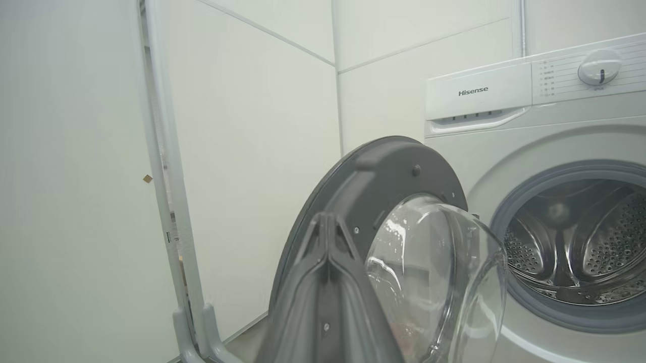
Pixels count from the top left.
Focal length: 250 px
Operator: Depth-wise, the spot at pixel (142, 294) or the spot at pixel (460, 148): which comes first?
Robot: the spot at pixel (460, 148)
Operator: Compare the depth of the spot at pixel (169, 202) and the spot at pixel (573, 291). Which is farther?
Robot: the spot at pixel (169, 202)
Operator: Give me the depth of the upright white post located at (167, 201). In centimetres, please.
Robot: 72.1 cm
